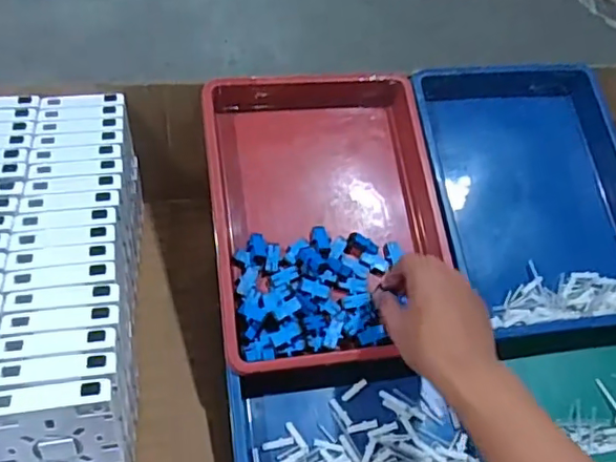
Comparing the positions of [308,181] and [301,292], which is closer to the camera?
[301,292]

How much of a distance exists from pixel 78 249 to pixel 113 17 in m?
2.419

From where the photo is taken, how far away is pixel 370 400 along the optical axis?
58.9cm

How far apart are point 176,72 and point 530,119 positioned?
182.0cm

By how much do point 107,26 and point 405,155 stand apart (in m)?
2.254

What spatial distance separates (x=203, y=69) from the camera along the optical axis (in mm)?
2374

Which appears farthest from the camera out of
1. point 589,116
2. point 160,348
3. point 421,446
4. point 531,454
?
point 589,116

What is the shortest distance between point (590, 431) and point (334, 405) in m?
0.257

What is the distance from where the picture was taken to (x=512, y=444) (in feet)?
1.375

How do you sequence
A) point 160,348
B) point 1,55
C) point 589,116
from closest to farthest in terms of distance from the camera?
1. point 160,348
2. point 589,116
3. point 1,55

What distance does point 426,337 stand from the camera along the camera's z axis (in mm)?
476

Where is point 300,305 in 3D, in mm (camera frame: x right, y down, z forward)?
(-7, 74, 591)

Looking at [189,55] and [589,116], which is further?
[189,55]

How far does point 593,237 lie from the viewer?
0.707 m

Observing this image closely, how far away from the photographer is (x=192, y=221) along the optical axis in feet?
2.426

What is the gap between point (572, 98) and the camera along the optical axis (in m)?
0.741

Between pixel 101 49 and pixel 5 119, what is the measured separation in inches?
78.27

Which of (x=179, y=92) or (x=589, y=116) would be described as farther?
(x=589, y=116)

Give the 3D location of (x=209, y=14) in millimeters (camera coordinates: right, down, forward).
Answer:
(-457, -1002, 2736)

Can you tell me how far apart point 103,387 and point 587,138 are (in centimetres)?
62.0

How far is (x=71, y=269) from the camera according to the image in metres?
0.478

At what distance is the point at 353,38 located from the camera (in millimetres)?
2819

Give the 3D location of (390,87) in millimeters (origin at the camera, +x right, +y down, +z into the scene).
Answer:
(95, -165, 688)
